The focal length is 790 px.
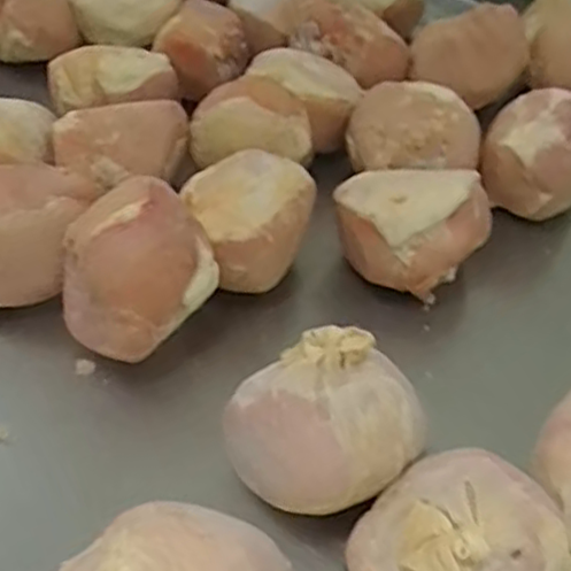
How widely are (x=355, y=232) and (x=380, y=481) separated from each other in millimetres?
244

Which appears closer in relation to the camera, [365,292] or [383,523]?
[383,523]

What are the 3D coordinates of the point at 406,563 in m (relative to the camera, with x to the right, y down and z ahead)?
(0.069, 0.159, 0.450)

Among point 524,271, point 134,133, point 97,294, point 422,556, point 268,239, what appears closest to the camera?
point 422,556

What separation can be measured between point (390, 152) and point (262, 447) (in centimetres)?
35.6

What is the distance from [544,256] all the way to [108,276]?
460 mm

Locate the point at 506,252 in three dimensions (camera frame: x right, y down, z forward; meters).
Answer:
(0.221, -0.033, 0.806)

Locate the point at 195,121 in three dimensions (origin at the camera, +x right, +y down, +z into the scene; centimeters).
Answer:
(-8.6, -15.7, 76.2)

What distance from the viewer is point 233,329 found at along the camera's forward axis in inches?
26.72

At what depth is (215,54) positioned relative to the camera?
88.0cm

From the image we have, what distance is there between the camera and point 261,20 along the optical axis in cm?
94.6

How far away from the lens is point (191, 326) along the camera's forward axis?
65.7 cm

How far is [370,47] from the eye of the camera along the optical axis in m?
0.853

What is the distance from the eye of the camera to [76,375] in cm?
61.9

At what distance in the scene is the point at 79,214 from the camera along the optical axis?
2.047ft

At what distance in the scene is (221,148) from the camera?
0.758 metres

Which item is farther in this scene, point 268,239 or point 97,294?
point 268,239

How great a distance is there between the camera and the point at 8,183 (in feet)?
2.068

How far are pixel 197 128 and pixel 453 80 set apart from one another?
31.2cm

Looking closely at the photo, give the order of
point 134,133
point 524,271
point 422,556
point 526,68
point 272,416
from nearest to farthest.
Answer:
point 422,556 < point 272,416 < point 134,133 < point 524,271 < point 526,68

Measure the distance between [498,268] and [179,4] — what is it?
18.79 inches

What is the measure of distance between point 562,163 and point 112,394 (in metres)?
0.454

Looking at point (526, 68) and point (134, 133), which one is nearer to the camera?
point (134, 133)
